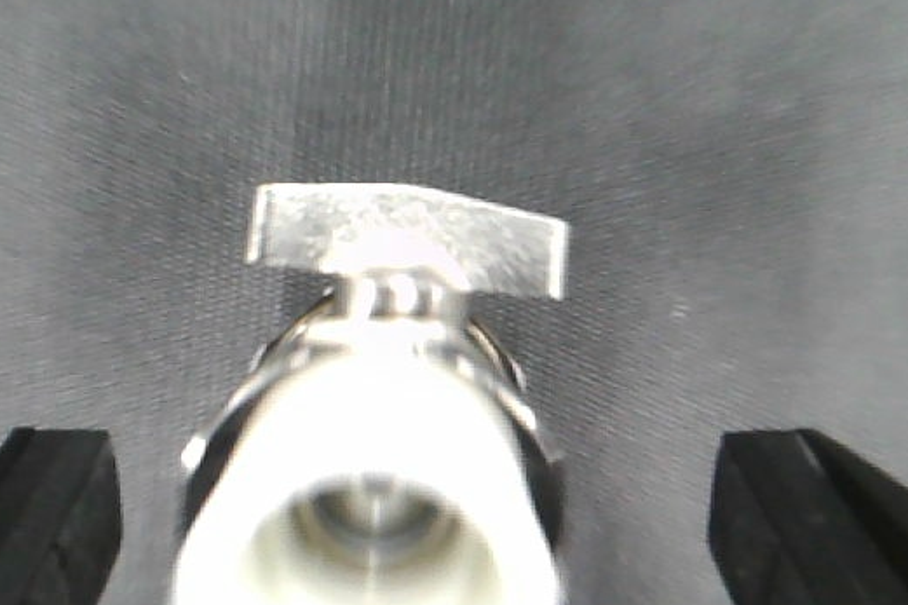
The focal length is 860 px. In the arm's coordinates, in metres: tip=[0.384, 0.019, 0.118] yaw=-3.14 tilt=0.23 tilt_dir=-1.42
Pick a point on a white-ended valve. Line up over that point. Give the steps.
White-ended valve: pixel (370, 564)
Spot straight below the gripper: (416, 473)
Offset right in the picture ≈ -0.007 m
Offset up in the picture ≈ -0.020 m
Picture right, in the arm's axes = (cos(yaw), sin(yaw)) = (cos(-3.14), sin(-3.14)) = (-1.000, -0.002)
Picture up, in the arm's axes = (-sin(yaw), cos(yaw)) = (0.002, -1.000)
Move = offset right * picture right + offset up * picture up = -0.007 * (-1.000, -0.002) + (-0.020) * (0.002, -1.000) = (0.007, 0.020) m
Goal = tip + move = (0.384, 0.019) + (0.007, 0.020) = (0.391, 0.039) m
Length of the move = sqrt(0.007^2 + 0.020^2) = 0.021 m
Lined up already (within 0.02 m)? 0.021 >= 0.02, so no
